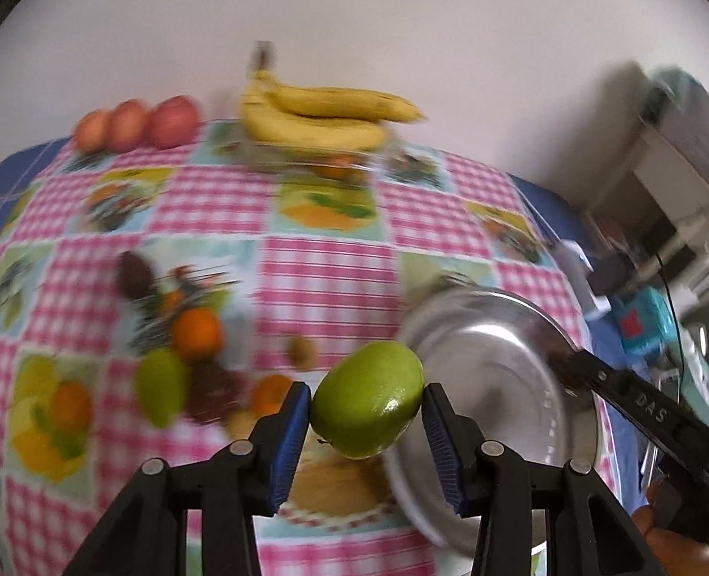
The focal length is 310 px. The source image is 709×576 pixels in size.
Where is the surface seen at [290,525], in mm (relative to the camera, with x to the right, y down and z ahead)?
(-43, 151, 151)

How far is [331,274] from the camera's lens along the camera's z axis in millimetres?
263

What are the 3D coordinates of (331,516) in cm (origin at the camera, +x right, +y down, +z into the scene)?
(-1.6, 14.9, 16.0)

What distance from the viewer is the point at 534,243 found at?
378 mm

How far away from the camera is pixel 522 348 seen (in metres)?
0.268

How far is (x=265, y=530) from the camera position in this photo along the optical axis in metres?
0.145

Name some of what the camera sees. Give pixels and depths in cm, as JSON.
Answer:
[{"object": "green mango", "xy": [367, 399], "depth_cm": 9.9}, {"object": "steel bowl", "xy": [487, 352], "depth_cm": 26.0}]

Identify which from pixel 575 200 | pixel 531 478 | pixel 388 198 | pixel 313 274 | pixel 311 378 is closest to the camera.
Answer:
pixel 531 478

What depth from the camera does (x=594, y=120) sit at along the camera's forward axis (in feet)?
1.252

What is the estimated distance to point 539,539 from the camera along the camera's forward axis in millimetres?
138

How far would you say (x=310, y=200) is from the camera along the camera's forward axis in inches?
12.32

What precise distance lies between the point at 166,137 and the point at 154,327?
0.264 meters

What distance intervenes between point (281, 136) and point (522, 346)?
0.318 meters

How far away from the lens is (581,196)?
53.2 centimetres

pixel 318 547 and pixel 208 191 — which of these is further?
pixel 208 191

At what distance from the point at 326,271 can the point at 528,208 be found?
374 millimetres

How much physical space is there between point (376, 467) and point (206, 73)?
0.517 meters

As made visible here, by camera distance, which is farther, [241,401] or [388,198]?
[388,198]
